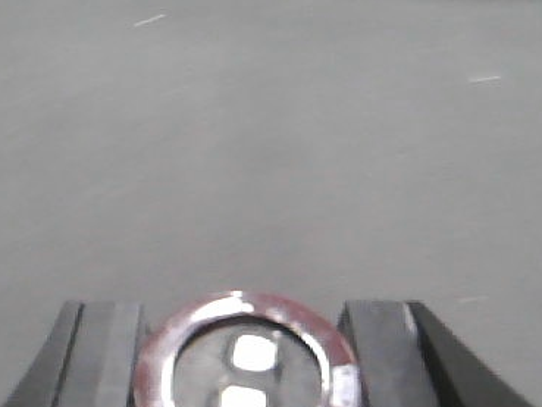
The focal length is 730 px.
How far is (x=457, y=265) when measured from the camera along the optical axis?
51.3 cm

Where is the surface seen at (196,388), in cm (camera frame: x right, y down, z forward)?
(-0.9, 2.3, 9.2)

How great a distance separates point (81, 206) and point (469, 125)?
12.80 inches

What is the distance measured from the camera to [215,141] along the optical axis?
57.8 cm

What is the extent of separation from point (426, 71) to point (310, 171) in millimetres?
176

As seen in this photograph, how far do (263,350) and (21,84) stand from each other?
22.36 inches

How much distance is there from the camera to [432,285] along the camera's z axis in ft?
1.64

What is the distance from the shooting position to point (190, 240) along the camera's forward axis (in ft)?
1.67

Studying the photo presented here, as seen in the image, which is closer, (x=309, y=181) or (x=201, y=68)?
(x=309, y=181)

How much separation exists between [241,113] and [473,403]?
1.736ft

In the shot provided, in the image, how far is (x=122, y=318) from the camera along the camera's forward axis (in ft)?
0.34

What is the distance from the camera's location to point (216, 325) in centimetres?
9.9

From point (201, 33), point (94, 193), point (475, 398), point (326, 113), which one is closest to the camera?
point (475, 398)

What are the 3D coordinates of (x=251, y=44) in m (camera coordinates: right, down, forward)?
(-0.017, -0.148, 0.670)

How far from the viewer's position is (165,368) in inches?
3.66

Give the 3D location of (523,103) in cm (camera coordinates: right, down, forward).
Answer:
(22.1, -8.8, 64.0)

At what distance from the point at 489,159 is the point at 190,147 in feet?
0.79

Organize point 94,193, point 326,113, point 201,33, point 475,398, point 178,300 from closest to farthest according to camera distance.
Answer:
point 475,398 < point 178,300 < point 94,193 < point 326,113 < point 201,33

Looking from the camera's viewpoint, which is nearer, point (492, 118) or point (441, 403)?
point (441, 403)

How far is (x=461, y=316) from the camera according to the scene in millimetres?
485

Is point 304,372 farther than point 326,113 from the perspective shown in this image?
No

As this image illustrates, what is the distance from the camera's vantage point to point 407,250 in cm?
51.9

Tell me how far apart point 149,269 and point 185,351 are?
0.40 m
